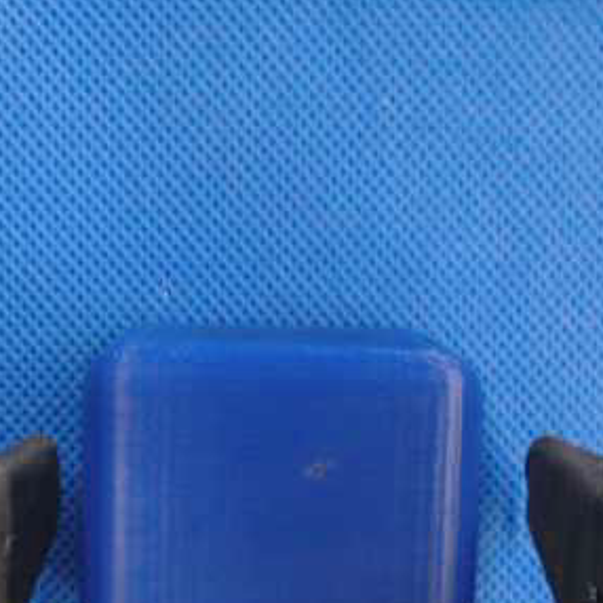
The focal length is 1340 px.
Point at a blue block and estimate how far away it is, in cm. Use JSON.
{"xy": [281, 477], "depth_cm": 12.9}
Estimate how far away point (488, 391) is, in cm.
16.6
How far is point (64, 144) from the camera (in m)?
0.162
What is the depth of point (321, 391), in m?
0.129
